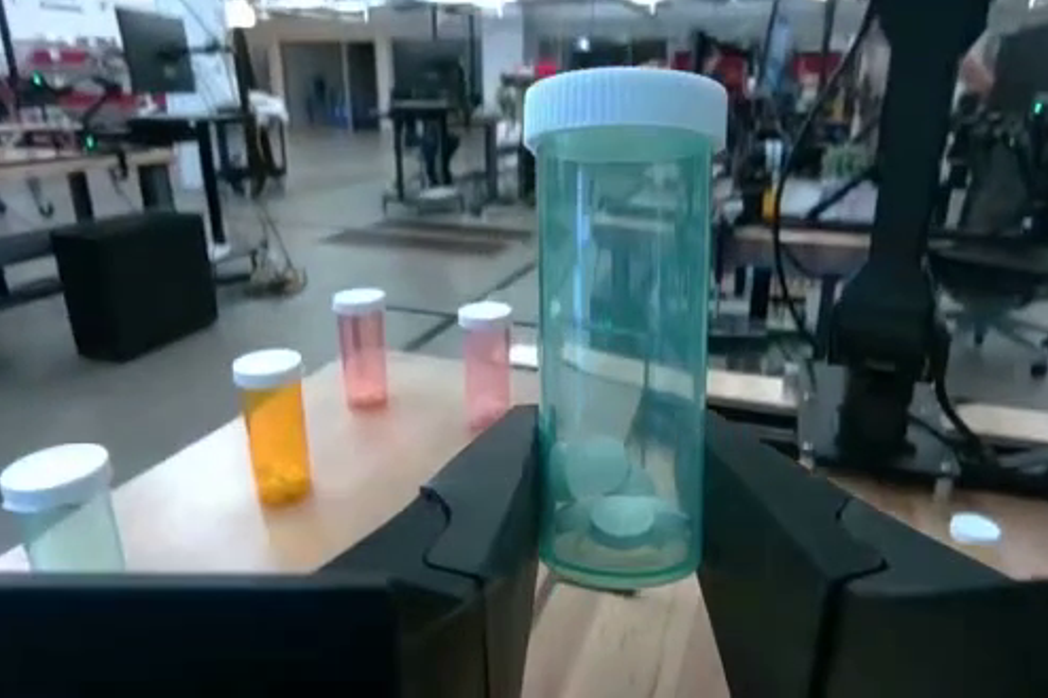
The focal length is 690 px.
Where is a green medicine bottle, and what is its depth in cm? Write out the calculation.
Location: (618, 317)
Edge pixels: (597, 589), (627, 66)
Size in pixels = sqrt((627 - 597)**2 + (589 - 66)**2) = 524 px
Actual size ~ 6.7 cm
Distance from the camera = focal length * actual size / size in pixels = 690 * 6.7 / 524 = 8.8 cm
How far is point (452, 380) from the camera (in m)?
0.408
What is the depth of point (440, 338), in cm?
329.9
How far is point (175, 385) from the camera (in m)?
2.790
